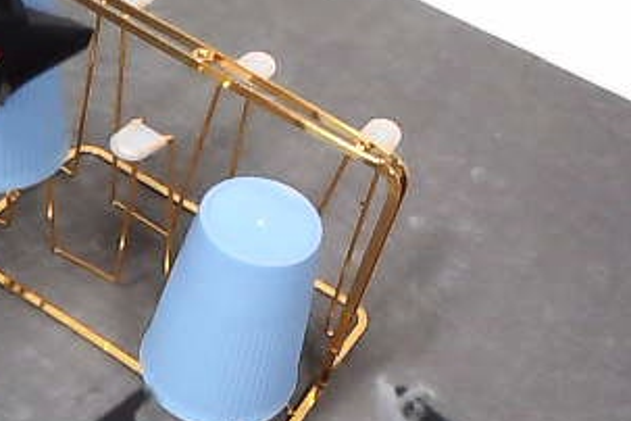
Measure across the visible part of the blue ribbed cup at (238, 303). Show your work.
Real size ≈ 6.8 cm
Opposite edges: (164, 290), (307, 316)
Apparent size = sqrt((307 - 164)^2 + (316 - 290)^2) = 145 px
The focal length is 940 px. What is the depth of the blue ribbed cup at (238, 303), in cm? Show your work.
Distance = focal length * real size / apparent size = 940 * 6.8 / 145 = 44.1 cm
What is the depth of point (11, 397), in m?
0.488
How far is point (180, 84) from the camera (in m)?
0.694
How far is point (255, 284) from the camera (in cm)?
39.7
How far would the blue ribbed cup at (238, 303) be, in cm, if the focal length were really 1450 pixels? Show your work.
Distance = focal length * real size / apparent size = 1450 * 6.8 / 145 = 68.0 cm
